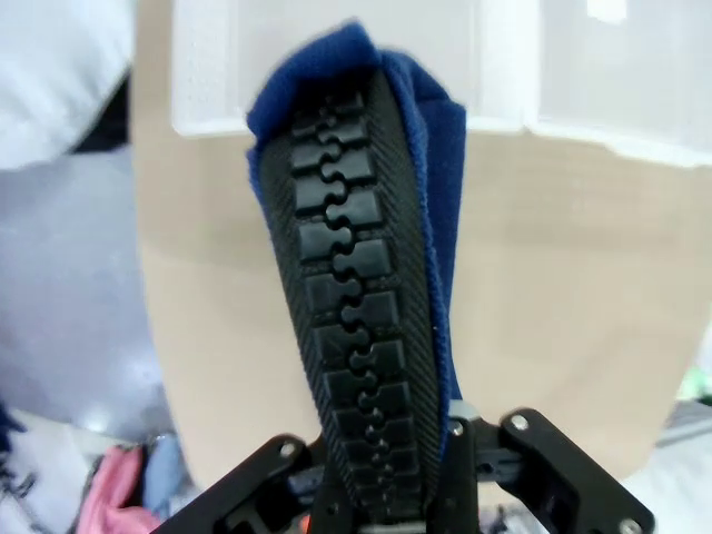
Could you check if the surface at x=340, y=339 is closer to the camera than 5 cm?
no
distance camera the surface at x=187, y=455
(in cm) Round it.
41 cm
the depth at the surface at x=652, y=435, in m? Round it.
0.39 m
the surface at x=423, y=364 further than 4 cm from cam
yes
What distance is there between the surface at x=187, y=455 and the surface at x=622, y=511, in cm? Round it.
46 cm
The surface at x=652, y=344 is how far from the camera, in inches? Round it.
14 in
